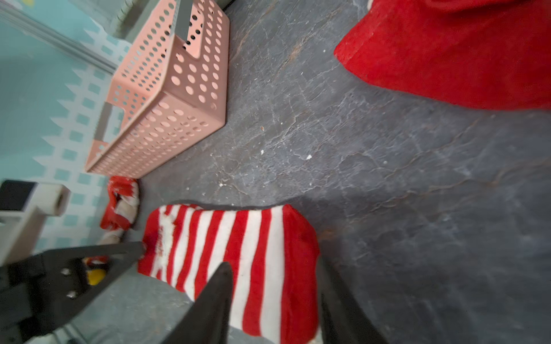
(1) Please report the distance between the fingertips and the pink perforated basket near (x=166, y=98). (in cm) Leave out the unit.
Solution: 17.9
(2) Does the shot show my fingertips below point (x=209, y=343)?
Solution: no
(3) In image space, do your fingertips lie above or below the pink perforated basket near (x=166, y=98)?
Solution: below
